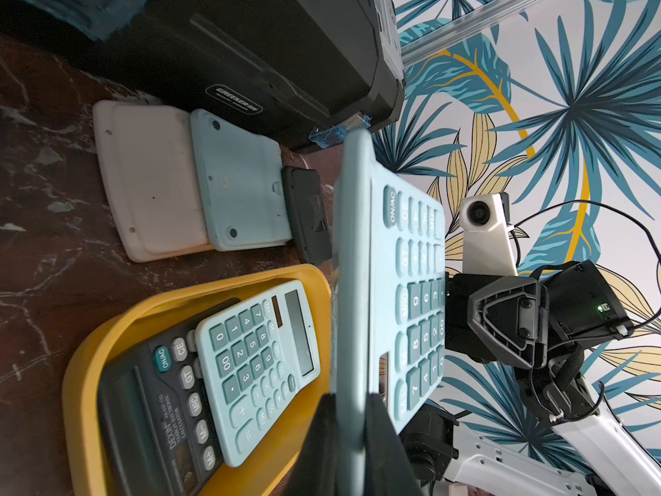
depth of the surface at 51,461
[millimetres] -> 178 millimetres
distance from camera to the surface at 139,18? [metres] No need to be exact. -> 0.17 metres
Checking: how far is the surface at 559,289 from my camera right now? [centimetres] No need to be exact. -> 26 centimetres
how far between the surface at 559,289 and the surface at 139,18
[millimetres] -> 387 millimetres
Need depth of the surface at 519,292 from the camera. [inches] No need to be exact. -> 8 inches
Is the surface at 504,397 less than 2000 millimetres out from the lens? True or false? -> true
